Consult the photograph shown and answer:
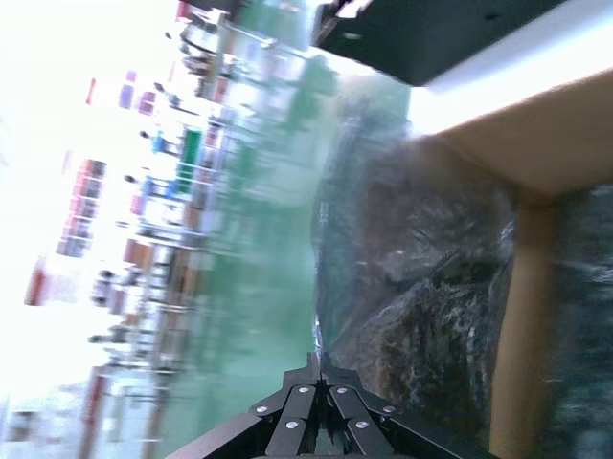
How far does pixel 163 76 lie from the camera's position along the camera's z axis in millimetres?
6433

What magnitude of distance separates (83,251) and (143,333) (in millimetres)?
1692

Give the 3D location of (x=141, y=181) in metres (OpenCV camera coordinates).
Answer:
(-2.768, -0.796, 6.372)

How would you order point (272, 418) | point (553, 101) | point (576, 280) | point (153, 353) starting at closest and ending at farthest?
point (272, 418)
point (553, 101)
point (576, 280)
point (153, 353)

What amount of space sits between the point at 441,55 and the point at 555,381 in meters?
0.397

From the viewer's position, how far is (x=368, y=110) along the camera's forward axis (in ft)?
0.978

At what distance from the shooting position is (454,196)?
0.318m

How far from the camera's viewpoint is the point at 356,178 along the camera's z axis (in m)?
0.292

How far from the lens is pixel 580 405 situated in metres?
0.260

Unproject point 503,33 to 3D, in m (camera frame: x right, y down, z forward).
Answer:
(0.231, -0.225, 0.430)

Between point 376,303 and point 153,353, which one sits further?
point 153,353

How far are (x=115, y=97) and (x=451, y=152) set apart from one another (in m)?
7.107

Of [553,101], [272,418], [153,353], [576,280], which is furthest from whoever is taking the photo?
[153,353]

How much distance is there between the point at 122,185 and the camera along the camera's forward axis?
636.8 centimetres

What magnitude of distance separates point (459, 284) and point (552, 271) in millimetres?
82

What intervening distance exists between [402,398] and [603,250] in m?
0.184

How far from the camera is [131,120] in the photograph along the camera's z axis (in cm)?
637.2

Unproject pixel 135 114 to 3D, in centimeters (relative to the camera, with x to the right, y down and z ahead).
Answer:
(-287.5, -194.3, 637.7)

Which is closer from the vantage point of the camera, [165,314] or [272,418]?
[272,418]

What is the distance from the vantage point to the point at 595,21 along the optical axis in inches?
13.71

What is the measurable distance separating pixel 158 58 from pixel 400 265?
7226mm

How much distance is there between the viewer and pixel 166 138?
6.448m

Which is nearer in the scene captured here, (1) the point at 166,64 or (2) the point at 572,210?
(2) the point at 572,210
